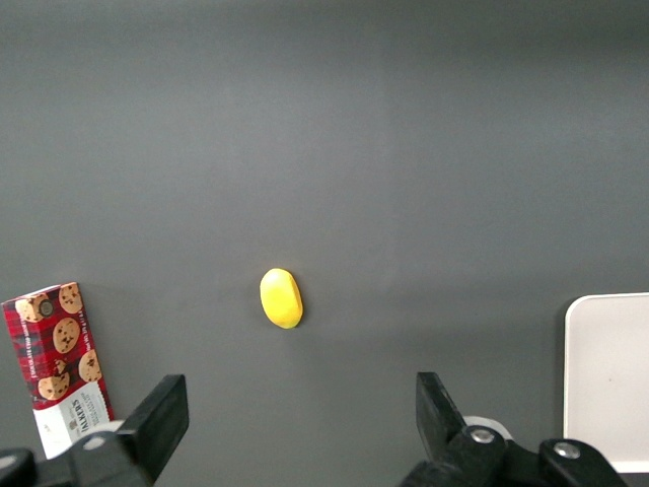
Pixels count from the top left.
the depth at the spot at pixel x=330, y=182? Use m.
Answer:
0.538 meters.
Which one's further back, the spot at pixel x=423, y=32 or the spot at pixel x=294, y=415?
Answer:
The spot at pixel x=294, y=415.
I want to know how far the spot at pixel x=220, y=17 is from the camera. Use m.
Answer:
0.510 meters.
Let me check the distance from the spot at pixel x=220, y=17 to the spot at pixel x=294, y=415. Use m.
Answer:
0.565 meters.
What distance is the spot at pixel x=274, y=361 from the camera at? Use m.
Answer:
0.578 meters.
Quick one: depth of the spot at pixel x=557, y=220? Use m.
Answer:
0.536 meters.
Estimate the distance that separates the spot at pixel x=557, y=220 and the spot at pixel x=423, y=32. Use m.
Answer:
0.308 meters.
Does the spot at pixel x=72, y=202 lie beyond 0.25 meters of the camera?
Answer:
Yes.
